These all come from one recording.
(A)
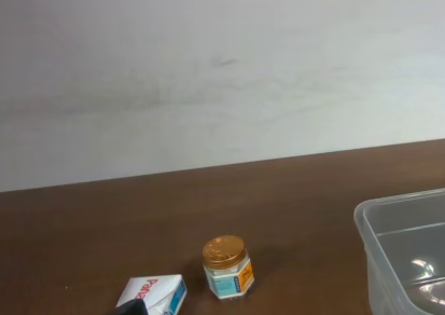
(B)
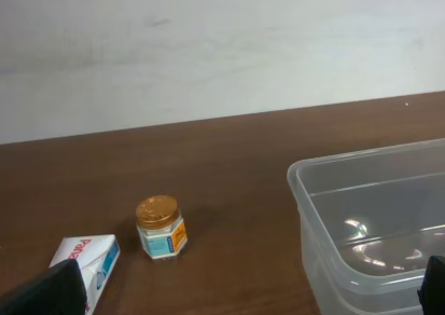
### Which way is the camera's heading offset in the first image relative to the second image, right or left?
Left

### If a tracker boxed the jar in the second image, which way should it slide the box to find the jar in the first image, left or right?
Right

